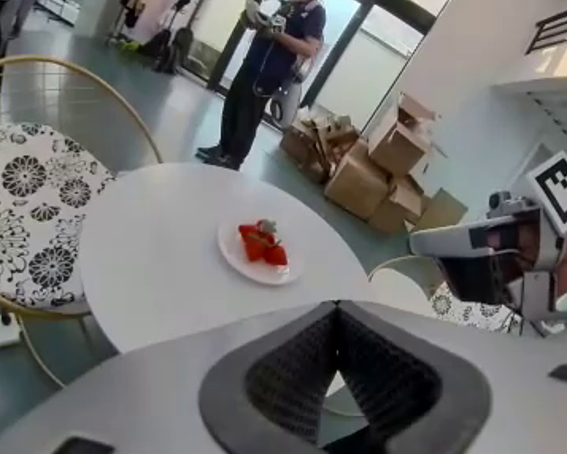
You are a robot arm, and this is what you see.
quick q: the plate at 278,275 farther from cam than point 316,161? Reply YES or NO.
NO

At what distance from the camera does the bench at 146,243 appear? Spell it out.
thirty-two centimetres

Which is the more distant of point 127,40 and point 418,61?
point 127,40

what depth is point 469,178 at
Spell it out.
two hundred eighty-six centimetres

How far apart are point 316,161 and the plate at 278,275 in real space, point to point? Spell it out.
two hundred sixty centimetres

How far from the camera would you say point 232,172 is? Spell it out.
fifty-seven centimetres

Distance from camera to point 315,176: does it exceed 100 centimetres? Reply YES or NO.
YES

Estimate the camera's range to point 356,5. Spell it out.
two hundred forty-six centimetres

